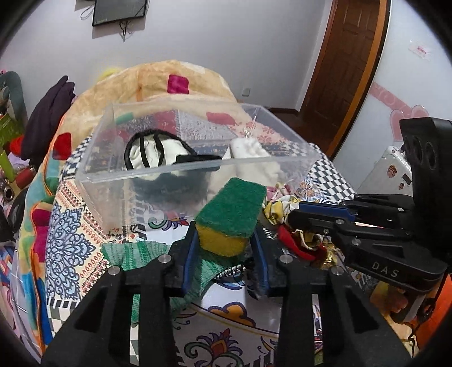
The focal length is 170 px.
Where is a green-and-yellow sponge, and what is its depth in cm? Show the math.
Location: (232, 214)
Edge pixels: (203, 207), (255, 225)
Apparent span = √((255 − 203)² + (225 − 207)²) = 55 px
Real span ≈ 3.6 cm
Distance = focal length × real span / apparent span = 170 × 3.6 / 55 = 11.1 cm
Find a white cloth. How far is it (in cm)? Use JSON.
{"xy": [249, 152], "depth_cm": 21.7}
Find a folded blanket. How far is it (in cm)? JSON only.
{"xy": [175, 76], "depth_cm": 54.7}
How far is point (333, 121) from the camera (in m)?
1.614
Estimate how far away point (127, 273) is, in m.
0.068
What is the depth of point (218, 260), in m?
0.129
